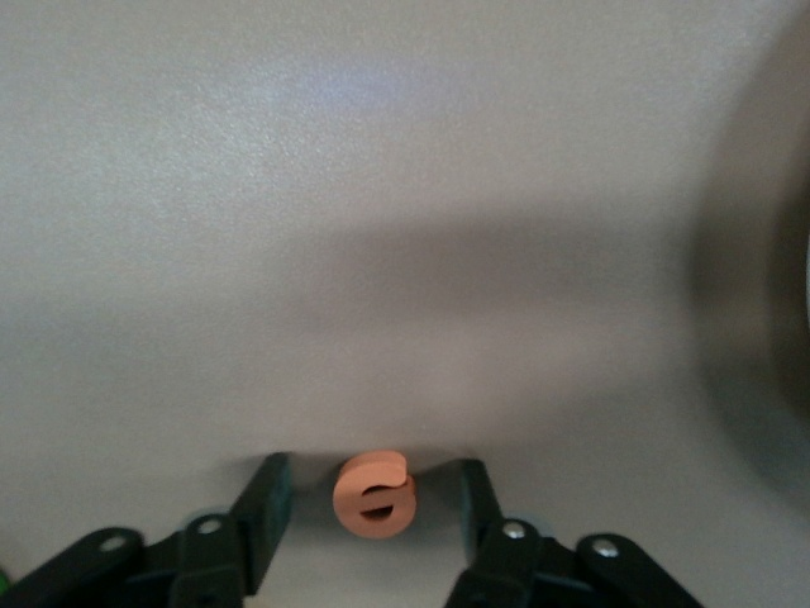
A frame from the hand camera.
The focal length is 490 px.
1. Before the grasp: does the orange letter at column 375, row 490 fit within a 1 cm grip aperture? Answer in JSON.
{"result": false}
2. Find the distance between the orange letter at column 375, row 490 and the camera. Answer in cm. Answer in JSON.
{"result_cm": 14.9}
